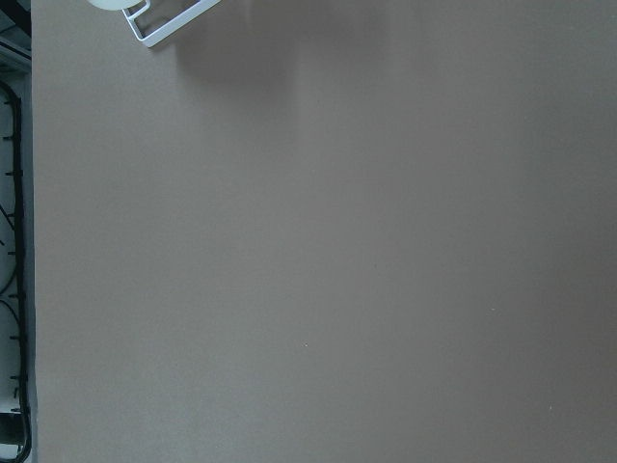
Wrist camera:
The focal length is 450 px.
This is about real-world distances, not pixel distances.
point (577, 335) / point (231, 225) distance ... 12.0 in
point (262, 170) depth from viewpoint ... 15.8 in
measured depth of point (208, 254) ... 16.1 in
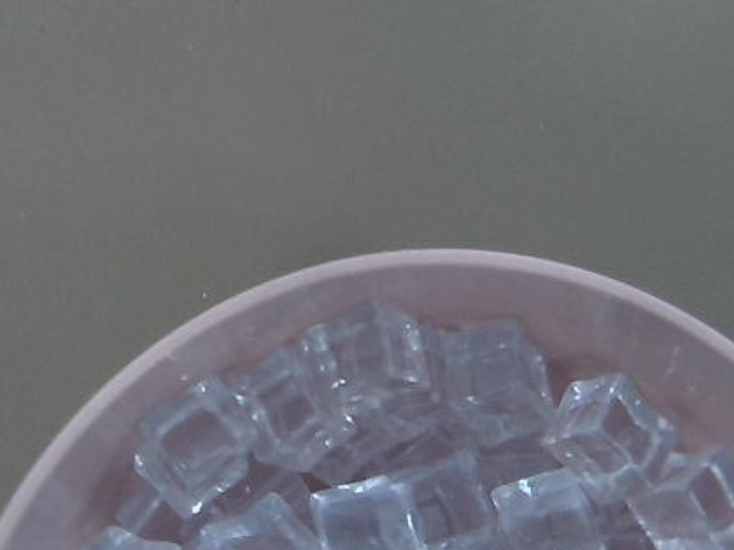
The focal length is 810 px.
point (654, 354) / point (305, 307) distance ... 3.2 in
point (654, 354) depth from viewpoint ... 7.6 in
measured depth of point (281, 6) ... 11.2 in
